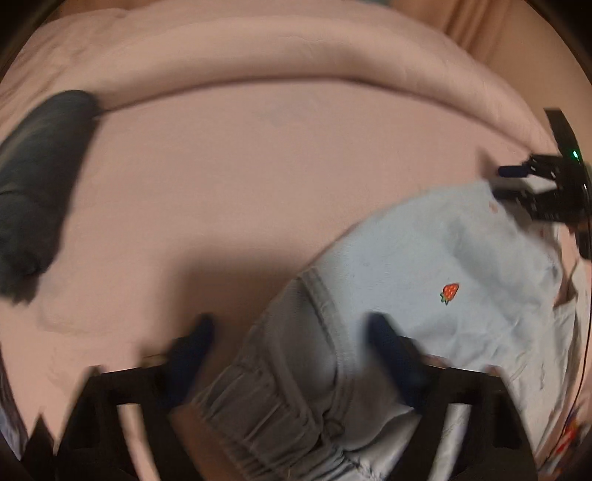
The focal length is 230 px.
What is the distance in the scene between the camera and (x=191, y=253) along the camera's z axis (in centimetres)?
11.8

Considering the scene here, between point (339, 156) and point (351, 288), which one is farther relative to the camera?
point (339, 156)

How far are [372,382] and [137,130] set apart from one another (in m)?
0.26

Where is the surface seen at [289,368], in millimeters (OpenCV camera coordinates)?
(-3, 55, 99)

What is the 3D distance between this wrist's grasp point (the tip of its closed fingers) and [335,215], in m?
0.06

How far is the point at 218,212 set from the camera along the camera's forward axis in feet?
0.42

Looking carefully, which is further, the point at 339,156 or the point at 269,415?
the point at 339,156

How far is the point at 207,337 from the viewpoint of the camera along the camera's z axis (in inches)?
3.35

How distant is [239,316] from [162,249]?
6.0 cm

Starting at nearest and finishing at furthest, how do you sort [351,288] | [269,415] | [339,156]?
1. [269,415]
2. [351,288]
3. [339,156]

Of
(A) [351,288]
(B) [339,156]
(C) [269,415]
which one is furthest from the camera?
(B) [339,156]

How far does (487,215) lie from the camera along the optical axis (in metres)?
0.16

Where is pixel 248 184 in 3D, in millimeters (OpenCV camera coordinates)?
(-29, -43, 138)

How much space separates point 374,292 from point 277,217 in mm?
69

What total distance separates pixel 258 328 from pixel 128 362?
0.08m

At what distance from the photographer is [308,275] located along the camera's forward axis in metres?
0.12

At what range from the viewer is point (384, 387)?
92mm

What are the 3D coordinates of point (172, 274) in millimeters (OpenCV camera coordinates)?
(-67, 12, 113)

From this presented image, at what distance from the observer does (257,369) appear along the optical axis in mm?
99

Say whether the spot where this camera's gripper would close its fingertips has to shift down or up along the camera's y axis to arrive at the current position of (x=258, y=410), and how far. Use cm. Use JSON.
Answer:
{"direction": "down", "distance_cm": 4.0}

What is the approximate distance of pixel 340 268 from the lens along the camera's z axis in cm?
12.1

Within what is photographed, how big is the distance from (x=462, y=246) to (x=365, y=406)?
133mm

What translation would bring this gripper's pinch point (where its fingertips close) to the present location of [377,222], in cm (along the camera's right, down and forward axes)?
(5.3, -5.4, 0.7)

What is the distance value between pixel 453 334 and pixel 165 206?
20.2 cm

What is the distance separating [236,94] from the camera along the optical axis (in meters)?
0.18

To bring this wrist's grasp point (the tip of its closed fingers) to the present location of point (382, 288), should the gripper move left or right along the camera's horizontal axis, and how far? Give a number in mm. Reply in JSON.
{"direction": "right", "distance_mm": 50}

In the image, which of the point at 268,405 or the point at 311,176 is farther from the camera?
the point at 311,176
